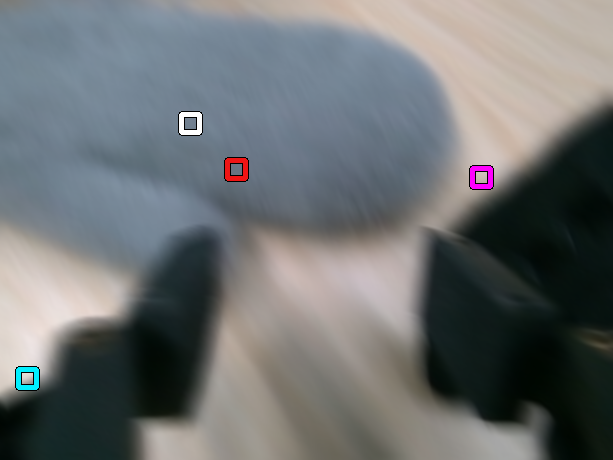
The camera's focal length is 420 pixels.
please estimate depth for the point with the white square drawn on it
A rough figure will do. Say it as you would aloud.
One hundred forty-four millimetres
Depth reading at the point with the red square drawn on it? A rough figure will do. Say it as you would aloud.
One hundred thirty-five millimetres
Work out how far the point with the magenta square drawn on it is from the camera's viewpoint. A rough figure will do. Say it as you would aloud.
One hundred fifty-three millimetres
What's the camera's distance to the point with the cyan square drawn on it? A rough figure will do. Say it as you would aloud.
One hundred nineteen millimetres
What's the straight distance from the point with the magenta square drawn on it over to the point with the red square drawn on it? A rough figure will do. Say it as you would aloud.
Eighty-seven millimetres
